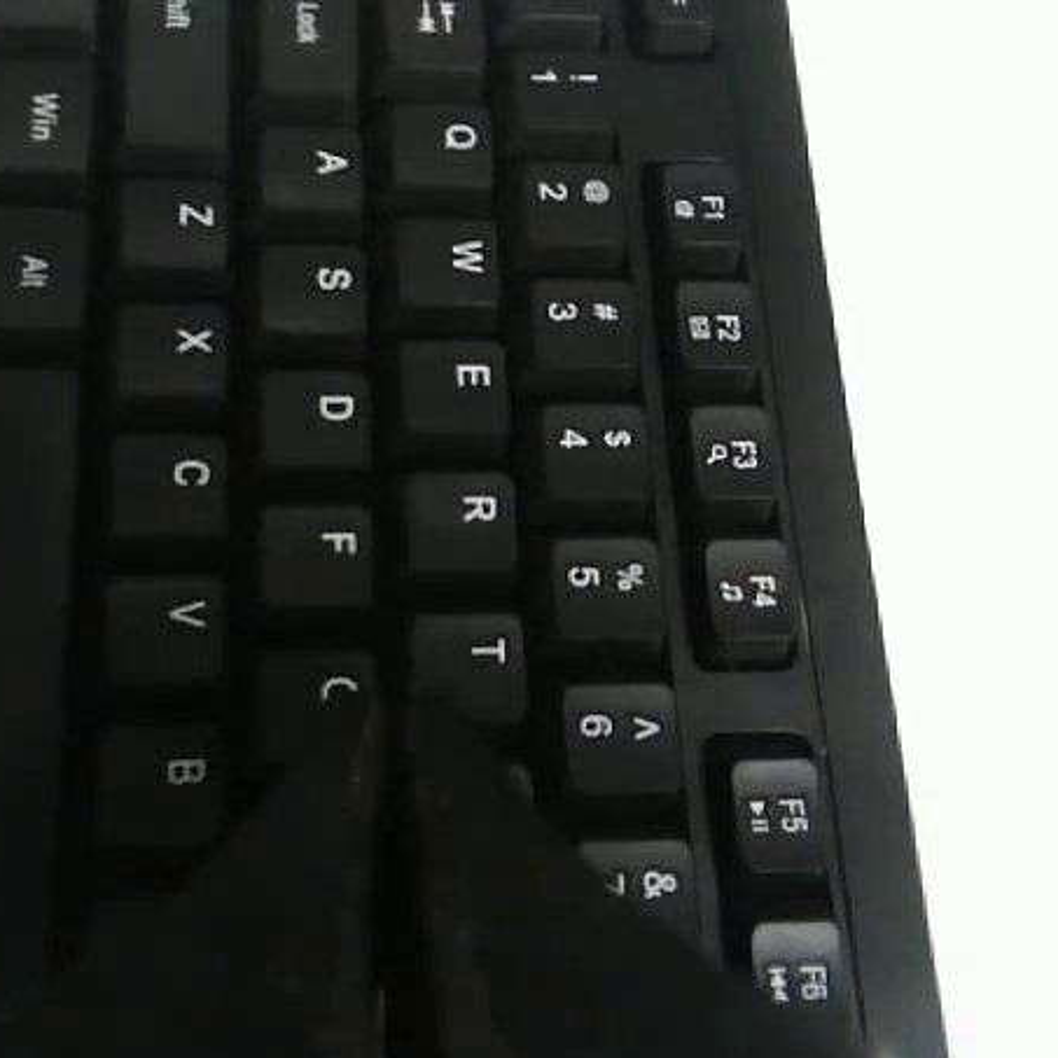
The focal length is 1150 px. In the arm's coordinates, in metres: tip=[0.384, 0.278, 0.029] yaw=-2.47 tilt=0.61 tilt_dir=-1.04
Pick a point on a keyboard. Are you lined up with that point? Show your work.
Keyboard: pixel (293, 360)
Going straight down, the gripper lands at: (369, 831)
Offset right in the image ≈ -0.012 m
Offset up in the image ≈ 0.062 m
Image right, in the arm's axes = (cos(yaw), sin(yaw)) = (cos(-2.47), sin(-2.47)) = (-0.783, -0.622)
Image up, in the arm's axes = (-sin(yaw), cos(yaw)) = (0.622, -0.783)
Move = offset right · image right + offset up · image up = -0.012 · (-0.783, -0.622) + 0.062 · (0.622, -0.783) = (0.048, -0.041) m
Goal = tip + move = (0.384, 0.278) + (0.048, -0.041) = (0.432, 0.237) m
Distance to move = √(0.048² + (-0.041)²) = 0.063 m
Lined up (within 0.02 m)? 0.063 ≥ 0.02, so no
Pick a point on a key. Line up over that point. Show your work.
Key: pixel (178, 59)
Going straight down, the gripper lands at: (369, 831)
Offset right in the image ≈ -0.030 m
Offset up in the image ≈ 0.107 m
Image right, in the arm's axes = (cos(yaw), sin(yaw)) = (cos(-2.47), sin(-2.47)) = (-0.783, -0.622)
Image up, in the arm's axes = (-sin(yaw), cos(yaw)) = (0.622, -0.783)
Move = offset right · image right + offset up · image up = -0.030 · (-0.783, -0.622) + 0.107 · (0.622, -0.783) = (0.090, -0.065) m
Goal = tip + move = (0.384, 0.278) + (0.090, -0.065) = (0.474, 0.213) m
Distance to move = √(0.090² + (-0.065)²) = 0.111 m
Lined up before moving (within 0.02 m)? 0.111 ≥ 0.02, so no
